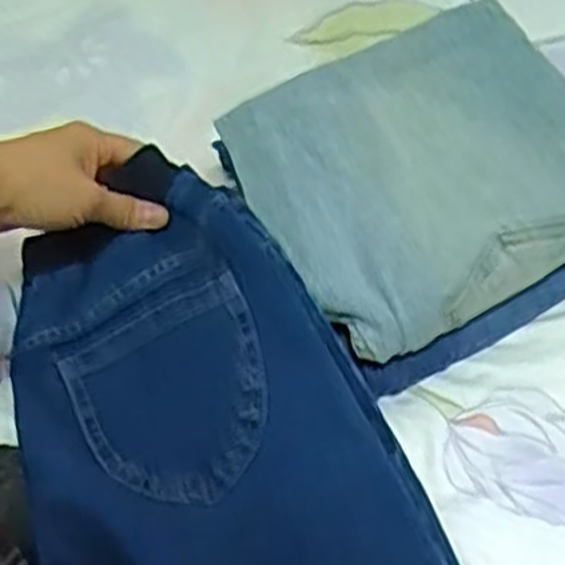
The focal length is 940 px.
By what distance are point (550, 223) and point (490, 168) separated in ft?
0.176

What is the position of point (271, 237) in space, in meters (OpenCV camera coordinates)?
(-0.006, -0.025, 0.513)

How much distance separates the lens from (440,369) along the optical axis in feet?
1.781

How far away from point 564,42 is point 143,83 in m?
0.317

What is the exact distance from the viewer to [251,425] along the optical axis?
503 mm

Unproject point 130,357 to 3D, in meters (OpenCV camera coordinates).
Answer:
(-0.088, 0.043, 0.541)

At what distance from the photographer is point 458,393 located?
1.750 ft

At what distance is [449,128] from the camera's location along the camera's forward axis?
581 millimetres

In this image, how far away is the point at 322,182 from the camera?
1.794ft

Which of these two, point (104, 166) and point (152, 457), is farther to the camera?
point (104, 166)

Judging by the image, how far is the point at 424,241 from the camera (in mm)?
529

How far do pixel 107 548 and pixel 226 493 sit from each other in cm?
6.7

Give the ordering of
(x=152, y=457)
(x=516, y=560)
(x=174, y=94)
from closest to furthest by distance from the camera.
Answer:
(x=516, y=560)
(x=152, y=457)
(x=174, y=94)

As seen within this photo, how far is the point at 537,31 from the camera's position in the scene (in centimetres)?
70.9

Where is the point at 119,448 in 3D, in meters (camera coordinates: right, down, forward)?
(-0.088, 0.090, 0.507)

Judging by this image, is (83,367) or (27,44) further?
(27,44)

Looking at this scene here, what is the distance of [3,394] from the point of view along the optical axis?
1.804 feet

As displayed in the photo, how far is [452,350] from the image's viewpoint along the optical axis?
0.538 meters

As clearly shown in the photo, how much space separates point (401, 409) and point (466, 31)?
0.782ft

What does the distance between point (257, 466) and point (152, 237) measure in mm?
156

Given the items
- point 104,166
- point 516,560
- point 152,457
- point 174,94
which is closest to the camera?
point 516,560

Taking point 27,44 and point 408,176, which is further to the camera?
point 27,44

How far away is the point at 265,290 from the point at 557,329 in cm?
17.8
